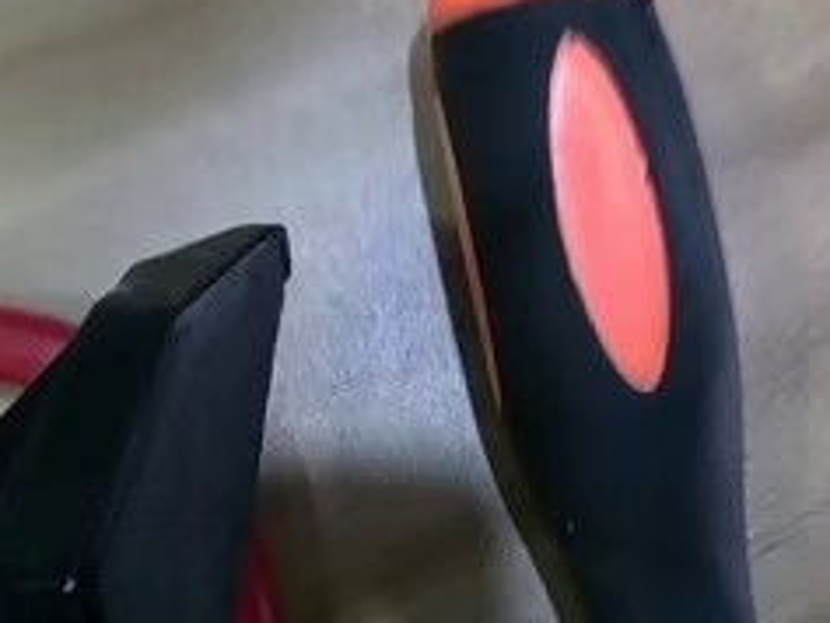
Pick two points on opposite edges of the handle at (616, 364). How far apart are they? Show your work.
Actual size ≈ 2.2 cm
Endpoints: (488, 385), (733, 345)
Size in the image = sqrt((733 - 488)^2 + (385 - 345)^2) = 248 px
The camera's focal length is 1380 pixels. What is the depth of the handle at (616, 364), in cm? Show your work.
Depth = focal length * actual size / size in the image = 1380 * 2.2 / 248 = 12.2 cm
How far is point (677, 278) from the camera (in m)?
0.12
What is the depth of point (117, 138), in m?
0.14
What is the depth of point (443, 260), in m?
0.14
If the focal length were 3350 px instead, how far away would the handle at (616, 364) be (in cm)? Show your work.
Depth = focal length * actual size / size in the image = 3350 * 2.2 / 248 = 29.7 cm
